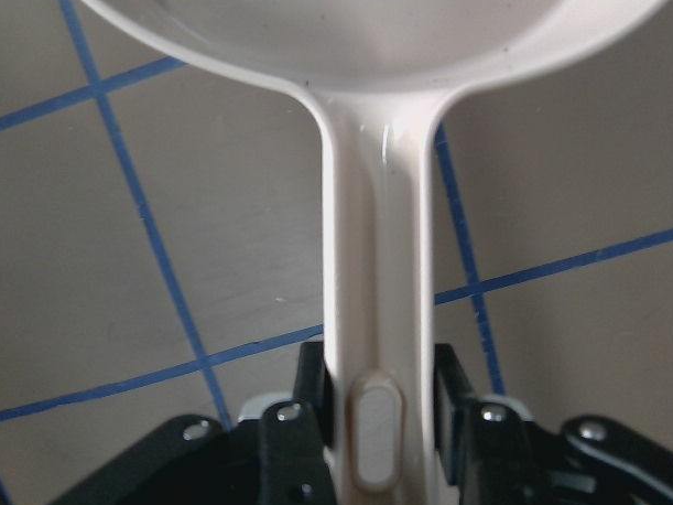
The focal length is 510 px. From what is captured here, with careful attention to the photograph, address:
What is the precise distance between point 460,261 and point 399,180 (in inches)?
10.13

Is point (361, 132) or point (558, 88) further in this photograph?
point (558, 88)

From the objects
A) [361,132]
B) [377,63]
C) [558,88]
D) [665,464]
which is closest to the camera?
[665,464]

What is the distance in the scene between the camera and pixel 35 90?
39.3 cm

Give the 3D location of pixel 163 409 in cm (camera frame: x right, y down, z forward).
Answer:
(-14.6, 13.2, 42.9)

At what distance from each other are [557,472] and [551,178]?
324mm

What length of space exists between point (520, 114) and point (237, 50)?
0.869 feet

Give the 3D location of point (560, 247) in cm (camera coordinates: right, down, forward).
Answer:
(17.4, -0.4, 39.6)

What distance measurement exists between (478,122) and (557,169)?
70mm

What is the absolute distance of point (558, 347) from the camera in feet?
1.345

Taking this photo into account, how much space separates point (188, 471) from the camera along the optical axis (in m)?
0.096

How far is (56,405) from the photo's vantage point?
1.434 ft

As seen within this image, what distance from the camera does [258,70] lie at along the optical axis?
0.164m

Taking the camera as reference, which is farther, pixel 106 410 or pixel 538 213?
pixel 106 410

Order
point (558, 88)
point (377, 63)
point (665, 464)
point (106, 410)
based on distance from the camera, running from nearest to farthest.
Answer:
point (665, 464), point (377, 63), point (558, 88), point (106, 410)

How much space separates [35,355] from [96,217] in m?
0.139

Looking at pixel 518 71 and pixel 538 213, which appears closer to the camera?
pixel 518 71

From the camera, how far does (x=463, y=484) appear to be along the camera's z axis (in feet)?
0.334

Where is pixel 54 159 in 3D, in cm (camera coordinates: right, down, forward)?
(-21.9, -7.2, 39.6)

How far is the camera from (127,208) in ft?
1.306

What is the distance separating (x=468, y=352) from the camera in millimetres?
411

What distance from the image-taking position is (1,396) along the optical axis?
443 millimetres

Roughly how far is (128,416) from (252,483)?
0.374 metres
